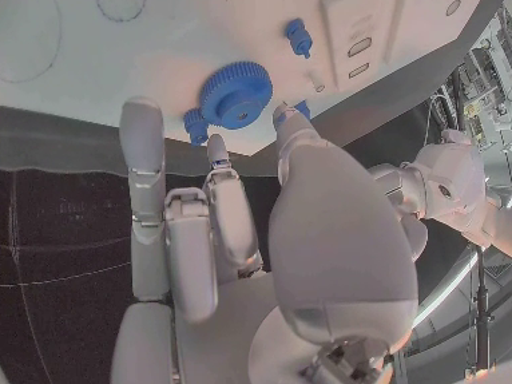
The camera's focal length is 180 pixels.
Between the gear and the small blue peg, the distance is 5.8 centimetres.
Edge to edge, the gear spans 5.8 centimetres.
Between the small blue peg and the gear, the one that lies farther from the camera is the gear.
